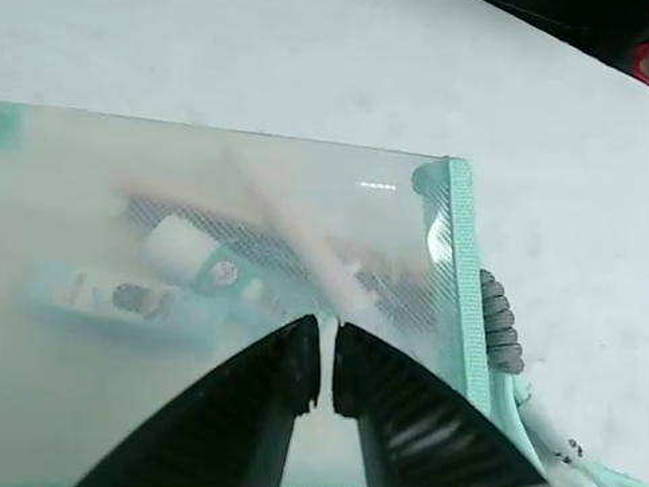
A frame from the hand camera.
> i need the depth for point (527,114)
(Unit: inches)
The depth is 13.7 in.
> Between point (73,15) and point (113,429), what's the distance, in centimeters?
roughly 19.5 cm
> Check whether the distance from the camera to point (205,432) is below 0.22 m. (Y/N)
Y
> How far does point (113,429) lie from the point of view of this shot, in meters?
0.195 m.
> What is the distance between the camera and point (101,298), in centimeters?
Roughly 21.7 cm.
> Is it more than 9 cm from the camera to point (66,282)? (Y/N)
Y
